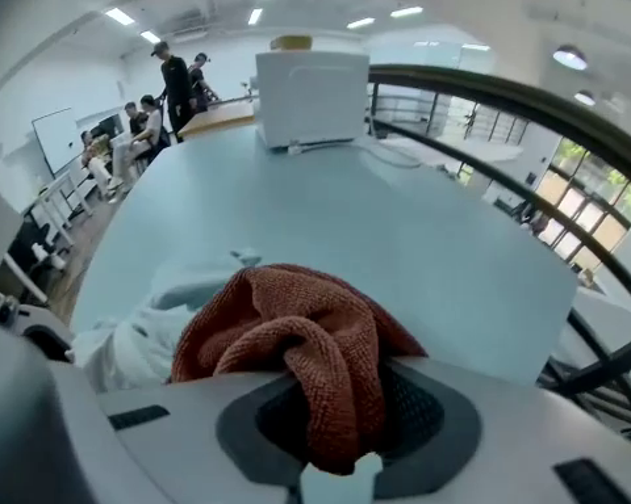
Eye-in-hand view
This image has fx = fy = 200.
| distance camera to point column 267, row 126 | 47.0 cm |
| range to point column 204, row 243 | 28.8 cm |
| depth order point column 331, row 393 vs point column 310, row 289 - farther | point column 310, row 289 |
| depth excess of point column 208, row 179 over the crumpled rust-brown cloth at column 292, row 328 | 36.4 cm |
